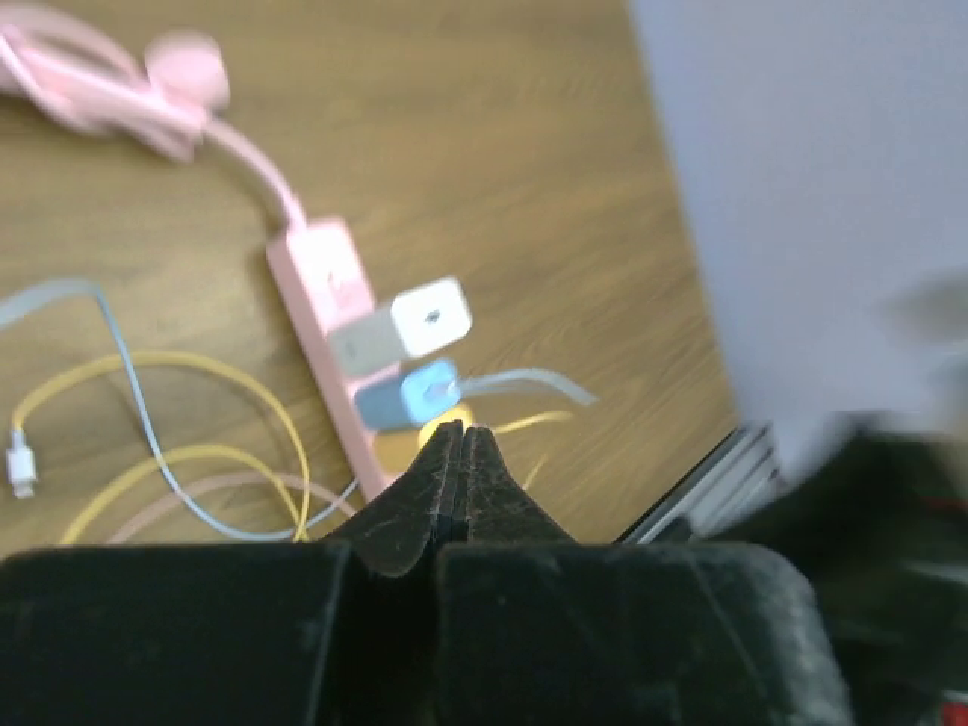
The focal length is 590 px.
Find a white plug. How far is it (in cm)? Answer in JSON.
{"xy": [21, 465], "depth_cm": 25.6}
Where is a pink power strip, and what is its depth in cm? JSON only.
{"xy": [313, 263], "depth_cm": 33.0}
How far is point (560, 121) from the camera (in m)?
0.547
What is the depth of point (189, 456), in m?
0.305
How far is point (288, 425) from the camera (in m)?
0.342
